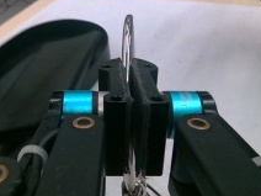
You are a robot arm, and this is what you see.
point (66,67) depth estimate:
30.0 centimeters
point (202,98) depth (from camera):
9.2 centimeters
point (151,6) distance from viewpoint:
49.0 centimeters
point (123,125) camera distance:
8.3 centimeters
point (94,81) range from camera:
33.3 centimeters
